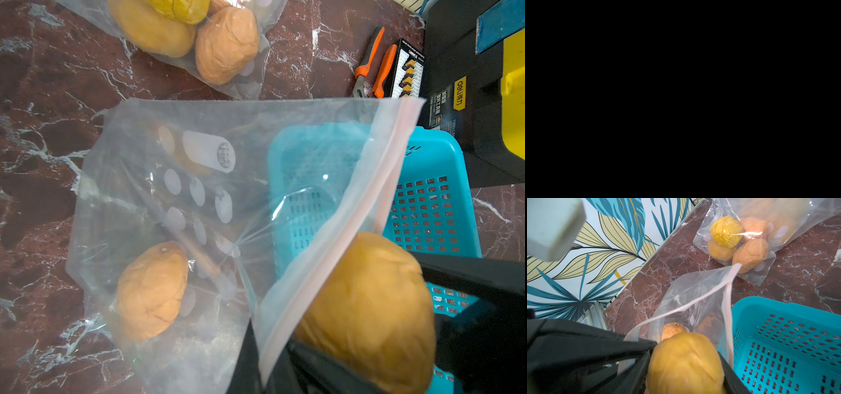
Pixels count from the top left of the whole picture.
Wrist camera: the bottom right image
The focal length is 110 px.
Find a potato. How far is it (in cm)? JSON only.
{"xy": [684, 374], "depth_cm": 6.4}
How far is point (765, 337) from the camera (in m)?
0.21
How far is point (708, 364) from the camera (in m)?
0.07
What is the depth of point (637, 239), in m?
0.48
